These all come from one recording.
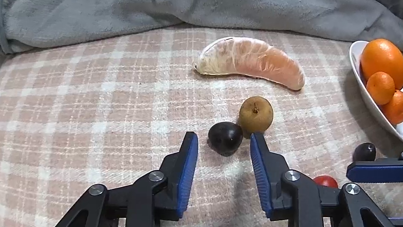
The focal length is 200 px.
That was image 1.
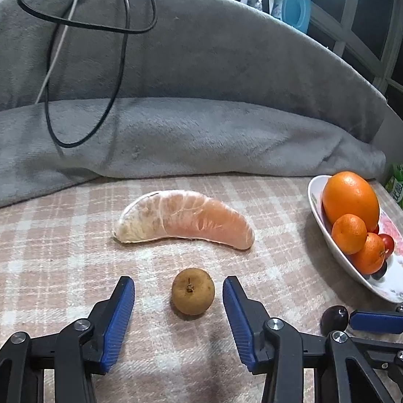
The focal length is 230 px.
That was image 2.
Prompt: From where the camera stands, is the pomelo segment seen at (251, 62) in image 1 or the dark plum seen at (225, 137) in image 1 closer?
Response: The closer one is the dark plum.

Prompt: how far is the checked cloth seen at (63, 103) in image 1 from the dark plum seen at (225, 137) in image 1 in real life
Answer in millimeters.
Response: approx 141 mm

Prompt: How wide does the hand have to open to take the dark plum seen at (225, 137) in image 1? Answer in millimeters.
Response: Close to 24 mm.

